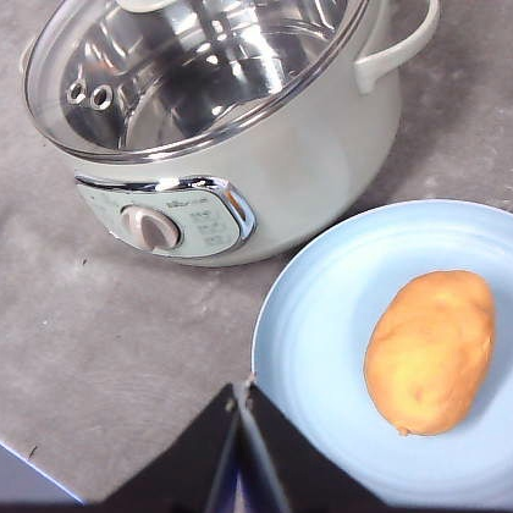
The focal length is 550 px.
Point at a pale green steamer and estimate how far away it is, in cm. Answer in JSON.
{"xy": [292, 160], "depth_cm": 32.6}
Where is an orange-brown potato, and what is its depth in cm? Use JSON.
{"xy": [429, 349], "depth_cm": 28.1}
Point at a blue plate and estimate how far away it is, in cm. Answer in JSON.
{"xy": [316, 318], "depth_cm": 37.3}
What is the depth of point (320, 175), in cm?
34.5
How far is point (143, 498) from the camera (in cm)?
8.0
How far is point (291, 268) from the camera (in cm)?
37.4
